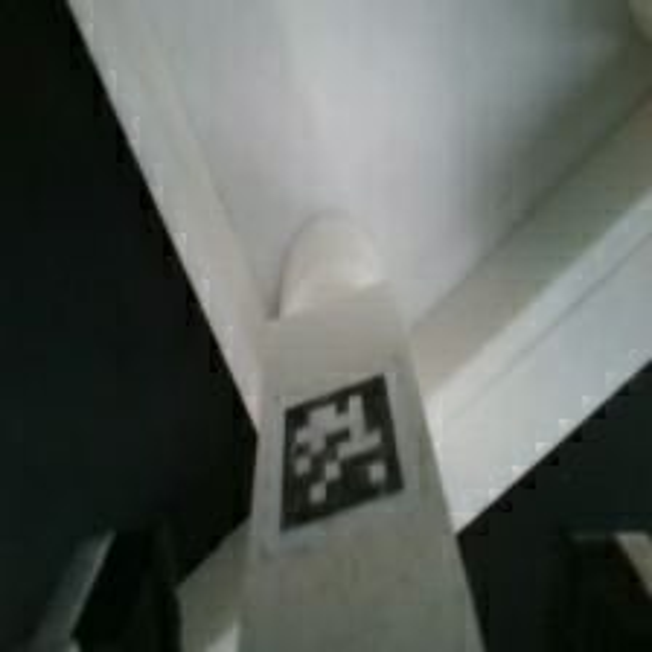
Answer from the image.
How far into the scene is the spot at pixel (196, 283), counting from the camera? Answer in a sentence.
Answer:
I'd say 11.9 cm.
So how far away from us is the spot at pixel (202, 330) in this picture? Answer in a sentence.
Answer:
The spot at pixel (202, 330) sits about 14.9 cm away.
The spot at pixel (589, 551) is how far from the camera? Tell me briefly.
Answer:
Maybe 7.4 cm.
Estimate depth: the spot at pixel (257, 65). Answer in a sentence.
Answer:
That's 13.3 cm.
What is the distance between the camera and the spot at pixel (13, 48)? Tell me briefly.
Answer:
Somewhere near 12.8 cm.
